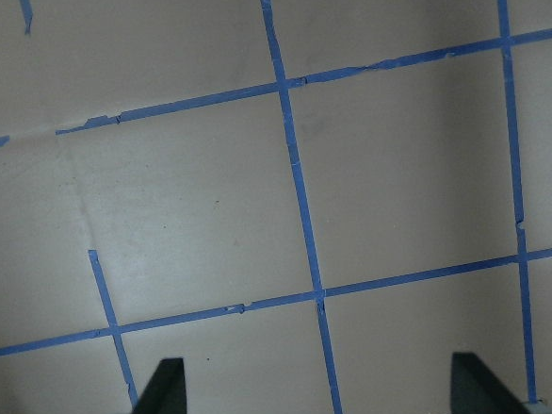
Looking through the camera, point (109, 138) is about 48 centimeters away.
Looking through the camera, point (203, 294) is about 51 centimeters away.
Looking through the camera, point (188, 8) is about 45 centimeters away.
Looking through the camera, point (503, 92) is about 46 centimeters away.
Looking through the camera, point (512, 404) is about 11 centimeters away.
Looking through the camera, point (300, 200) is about 49 centimeters away.
